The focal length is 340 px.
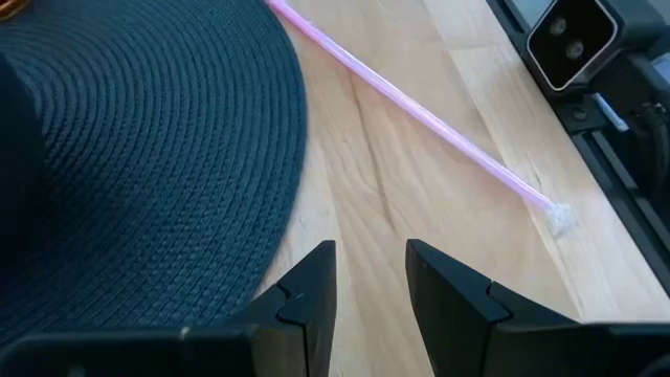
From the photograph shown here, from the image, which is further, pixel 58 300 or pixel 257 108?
pixel 257 108

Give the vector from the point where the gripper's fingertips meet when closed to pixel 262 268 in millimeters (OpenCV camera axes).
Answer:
(-43, 15, 40)

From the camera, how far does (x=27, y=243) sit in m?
0.15

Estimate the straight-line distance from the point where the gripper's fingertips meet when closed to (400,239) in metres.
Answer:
0.05

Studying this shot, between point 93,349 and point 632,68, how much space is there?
0.735 feet

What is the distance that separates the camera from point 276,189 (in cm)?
16.7

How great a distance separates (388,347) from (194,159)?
5.07 inches

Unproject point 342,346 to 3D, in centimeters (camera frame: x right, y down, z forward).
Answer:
(0.2, 6.3, 13.9)

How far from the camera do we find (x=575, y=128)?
0.19 m

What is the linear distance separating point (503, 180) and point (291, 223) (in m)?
0.11

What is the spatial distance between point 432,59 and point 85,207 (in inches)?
8.25

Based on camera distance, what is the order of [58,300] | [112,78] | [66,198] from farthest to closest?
[112,78]
[66,198]
[58,300]

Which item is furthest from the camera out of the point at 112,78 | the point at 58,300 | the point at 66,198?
the point at 112,78

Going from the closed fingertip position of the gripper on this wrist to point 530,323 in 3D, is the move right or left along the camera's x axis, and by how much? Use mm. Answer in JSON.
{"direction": "right", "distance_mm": 22}

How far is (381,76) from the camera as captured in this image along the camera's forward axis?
20.5cm

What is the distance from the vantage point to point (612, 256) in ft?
0.52

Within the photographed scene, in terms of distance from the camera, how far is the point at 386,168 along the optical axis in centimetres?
17.7

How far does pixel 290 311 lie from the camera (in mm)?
62

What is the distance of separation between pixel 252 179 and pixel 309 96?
0.06 metres

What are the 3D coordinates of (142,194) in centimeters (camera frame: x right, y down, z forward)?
(-9.5, 0.1, 16.4)

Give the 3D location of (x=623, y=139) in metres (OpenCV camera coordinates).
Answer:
(0.153, -0.028, 0.179)

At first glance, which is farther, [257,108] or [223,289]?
[257,108]

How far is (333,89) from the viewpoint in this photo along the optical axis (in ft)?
0.65

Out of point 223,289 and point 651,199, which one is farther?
point 651,199

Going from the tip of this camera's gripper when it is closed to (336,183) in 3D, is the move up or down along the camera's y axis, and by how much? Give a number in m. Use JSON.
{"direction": "up", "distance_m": 0.023}

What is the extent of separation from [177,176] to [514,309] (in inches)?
6.24

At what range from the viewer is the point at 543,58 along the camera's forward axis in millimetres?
194
